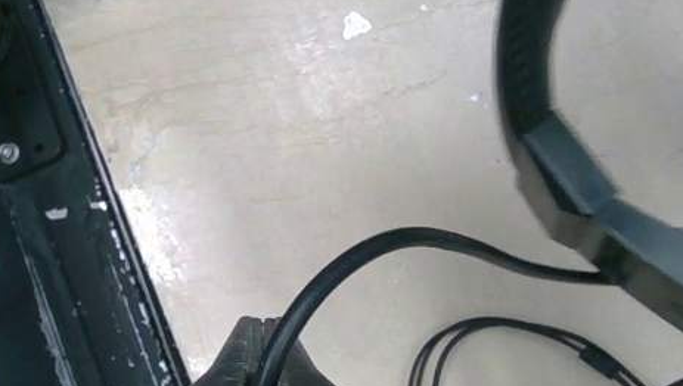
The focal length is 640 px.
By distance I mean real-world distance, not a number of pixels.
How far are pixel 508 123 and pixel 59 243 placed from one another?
1.055 feet

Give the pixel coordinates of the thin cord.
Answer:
[400, 243]

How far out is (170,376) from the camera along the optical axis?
0.38m

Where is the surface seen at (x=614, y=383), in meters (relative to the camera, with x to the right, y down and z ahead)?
(0.154, 0.109, 0.372)

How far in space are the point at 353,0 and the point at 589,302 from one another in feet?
0.75

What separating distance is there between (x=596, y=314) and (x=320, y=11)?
24.5cm

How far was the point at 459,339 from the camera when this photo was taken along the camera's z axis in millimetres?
379

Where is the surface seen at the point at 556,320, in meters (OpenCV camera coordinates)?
(0.123, 0.074, 0.379)

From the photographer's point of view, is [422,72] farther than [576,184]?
Yes

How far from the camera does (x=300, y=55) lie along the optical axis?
41.0 cm

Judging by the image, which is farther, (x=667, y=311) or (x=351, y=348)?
(x=351, y=348)

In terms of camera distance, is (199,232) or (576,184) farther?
(199,232)

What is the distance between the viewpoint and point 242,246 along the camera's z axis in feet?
1.29

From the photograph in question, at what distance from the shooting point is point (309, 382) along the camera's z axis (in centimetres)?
9.7

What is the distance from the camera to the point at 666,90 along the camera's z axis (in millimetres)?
396

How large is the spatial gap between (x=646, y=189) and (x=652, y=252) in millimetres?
267

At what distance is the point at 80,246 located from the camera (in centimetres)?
39.3

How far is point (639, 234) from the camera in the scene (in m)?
0.15
